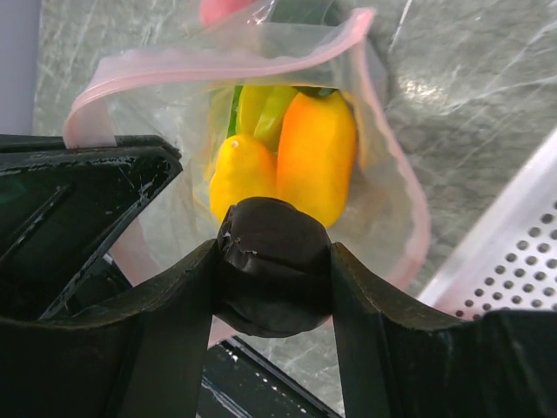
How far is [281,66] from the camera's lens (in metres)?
0.13

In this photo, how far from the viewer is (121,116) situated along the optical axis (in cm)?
43.5

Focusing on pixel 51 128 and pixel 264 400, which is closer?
pixel 264 400

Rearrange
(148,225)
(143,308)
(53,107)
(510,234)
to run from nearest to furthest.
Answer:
(143,308), (510,234), (148,225), (53,107)

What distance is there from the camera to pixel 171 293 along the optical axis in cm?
8.8

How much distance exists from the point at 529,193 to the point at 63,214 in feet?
0.68

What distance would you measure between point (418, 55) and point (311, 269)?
0.22m

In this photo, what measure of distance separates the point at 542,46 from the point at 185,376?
0.930ft

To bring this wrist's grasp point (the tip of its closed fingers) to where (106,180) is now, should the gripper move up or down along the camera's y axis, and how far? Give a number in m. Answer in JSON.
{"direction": "up", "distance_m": 0.028}

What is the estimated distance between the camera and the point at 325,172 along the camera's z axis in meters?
0.22

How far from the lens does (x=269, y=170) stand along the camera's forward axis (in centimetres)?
24.7

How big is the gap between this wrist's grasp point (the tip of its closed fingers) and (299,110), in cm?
12.3

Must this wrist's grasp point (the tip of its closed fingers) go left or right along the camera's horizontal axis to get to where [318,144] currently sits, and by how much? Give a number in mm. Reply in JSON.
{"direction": "right", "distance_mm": 27}

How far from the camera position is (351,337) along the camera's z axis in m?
0.07

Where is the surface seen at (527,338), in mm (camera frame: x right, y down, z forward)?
(23, 12, 32)

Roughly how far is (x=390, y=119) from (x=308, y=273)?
19.8cm

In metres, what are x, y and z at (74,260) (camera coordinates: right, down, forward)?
(-0.079, 0.020, 0.126)

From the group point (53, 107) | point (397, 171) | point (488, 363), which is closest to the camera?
point (488, 363)

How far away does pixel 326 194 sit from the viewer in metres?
0.22

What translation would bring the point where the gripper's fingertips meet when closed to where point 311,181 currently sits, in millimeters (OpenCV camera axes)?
(22, -35, 73)

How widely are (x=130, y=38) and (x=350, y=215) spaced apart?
0.34m

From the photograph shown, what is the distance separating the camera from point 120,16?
0.41 meters

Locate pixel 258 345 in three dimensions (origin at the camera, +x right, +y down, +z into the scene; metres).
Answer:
(-0.031, 0.156, 0.386)

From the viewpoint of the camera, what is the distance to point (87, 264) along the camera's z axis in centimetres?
13.0

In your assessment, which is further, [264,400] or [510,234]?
[264,400]

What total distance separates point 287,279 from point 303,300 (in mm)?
10

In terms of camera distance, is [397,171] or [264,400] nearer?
[397,171]
